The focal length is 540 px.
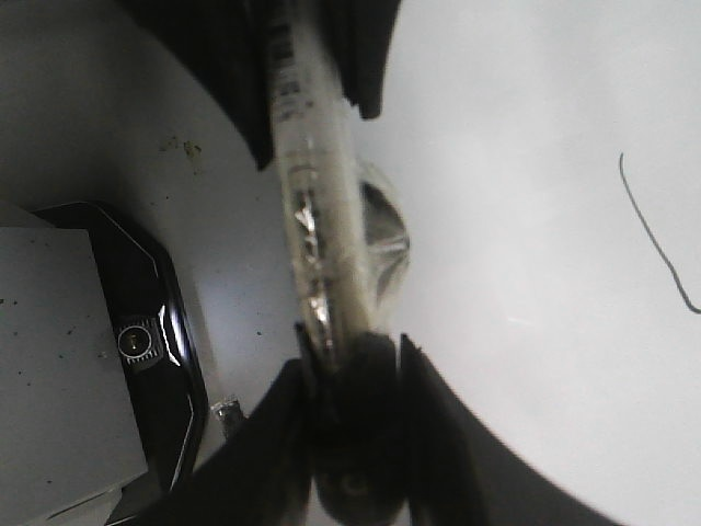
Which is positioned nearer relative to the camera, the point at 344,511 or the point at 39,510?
the point at 344,511

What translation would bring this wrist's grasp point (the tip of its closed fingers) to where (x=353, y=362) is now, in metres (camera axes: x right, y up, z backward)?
(-0.002, 0.011, 0.015)

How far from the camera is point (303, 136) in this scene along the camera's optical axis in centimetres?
10.0

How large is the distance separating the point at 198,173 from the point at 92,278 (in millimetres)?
319

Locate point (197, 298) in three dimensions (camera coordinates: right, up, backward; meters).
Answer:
(-0.282, -0.091, -1.018)

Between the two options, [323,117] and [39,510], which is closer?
[323,117]

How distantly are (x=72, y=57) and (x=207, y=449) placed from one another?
78.5 cm

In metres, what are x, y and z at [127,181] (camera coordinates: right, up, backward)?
(-0.417, 0.131, -1.031)

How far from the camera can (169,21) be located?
8.5 centimetres

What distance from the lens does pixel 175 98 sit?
107.1 centimetres

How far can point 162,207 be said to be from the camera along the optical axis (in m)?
1.036

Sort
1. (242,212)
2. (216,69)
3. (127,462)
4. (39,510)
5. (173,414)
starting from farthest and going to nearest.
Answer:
1. (242,212)
2. (173,414)
3. (127,462)
4. (39,510)
5. (216,69)

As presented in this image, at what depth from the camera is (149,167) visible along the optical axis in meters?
1.043

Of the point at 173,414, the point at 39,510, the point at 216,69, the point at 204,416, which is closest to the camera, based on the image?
the point at 216,69

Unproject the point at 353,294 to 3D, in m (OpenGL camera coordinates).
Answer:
(0.001, -0.008, -0.102)

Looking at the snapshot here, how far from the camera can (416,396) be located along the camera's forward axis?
9.5cm

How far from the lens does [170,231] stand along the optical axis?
40.57 inches

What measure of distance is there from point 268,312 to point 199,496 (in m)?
0.977

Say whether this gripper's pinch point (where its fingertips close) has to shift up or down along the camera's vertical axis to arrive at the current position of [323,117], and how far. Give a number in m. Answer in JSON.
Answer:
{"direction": "up", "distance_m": 0.057}

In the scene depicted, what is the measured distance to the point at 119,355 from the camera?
0.828m

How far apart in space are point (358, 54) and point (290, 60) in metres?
0.012

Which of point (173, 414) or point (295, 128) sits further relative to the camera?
point (173, 414)

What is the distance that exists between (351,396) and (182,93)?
1080 millimetres

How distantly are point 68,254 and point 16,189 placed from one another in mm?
317

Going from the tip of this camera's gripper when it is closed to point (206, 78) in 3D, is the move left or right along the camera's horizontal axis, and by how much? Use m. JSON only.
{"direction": "left", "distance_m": 0.028}

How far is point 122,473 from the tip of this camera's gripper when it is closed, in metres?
0.743

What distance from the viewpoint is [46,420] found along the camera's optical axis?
0.621 m
